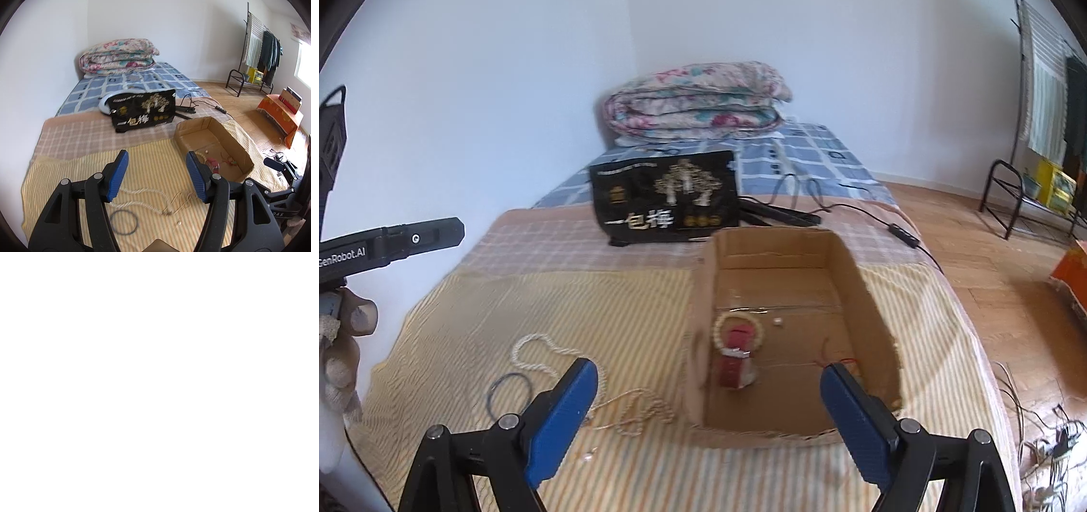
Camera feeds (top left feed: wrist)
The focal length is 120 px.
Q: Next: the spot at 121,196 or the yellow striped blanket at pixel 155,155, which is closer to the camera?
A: The spot at 121,196.
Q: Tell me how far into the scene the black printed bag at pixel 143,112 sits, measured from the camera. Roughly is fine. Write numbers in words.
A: Four hundred seventeen millimetres.
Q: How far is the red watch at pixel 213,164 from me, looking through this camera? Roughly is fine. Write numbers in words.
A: Two hundred sixty-nine millimetres.
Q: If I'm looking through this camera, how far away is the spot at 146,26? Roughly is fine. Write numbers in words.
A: One thousand one hundred forty-two millimetres.
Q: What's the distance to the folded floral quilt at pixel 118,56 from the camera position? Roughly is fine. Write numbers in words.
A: Nine hundred sixteen millimetres.
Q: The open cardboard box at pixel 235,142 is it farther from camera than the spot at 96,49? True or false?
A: False.
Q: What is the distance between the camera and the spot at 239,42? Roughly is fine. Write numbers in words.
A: One thousand four hundred forty-one millimetres.
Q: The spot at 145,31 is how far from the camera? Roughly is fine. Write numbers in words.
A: One thousand one hundred eighty-four millimetres.
